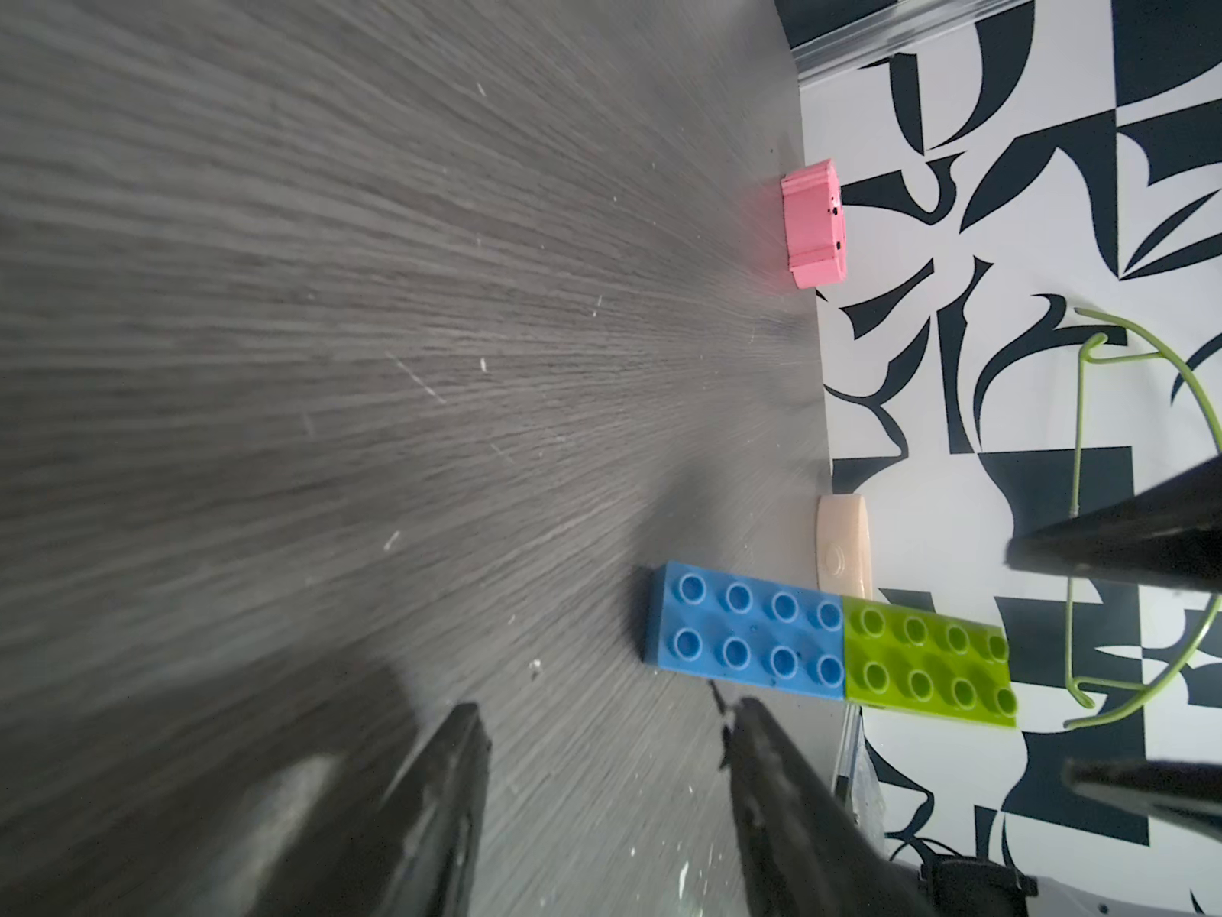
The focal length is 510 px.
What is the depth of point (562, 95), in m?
0.153
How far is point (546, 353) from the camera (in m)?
0.138
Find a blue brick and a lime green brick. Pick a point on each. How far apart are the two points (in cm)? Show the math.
Blue brick: at (730, 625), depth ≈ 15.4 cm
Lime green brick: at (923, 663), depth ≈ 15.8 cm
Offset across the image ≈ 6.2 cm
Depth offset = 15.8 - 15.4 = 0.4 cm
Total distance = √(offset across the image² + depth offset²) = √(6.2² + 0.4²) = 6.2 cm
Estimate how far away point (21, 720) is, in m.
0.054
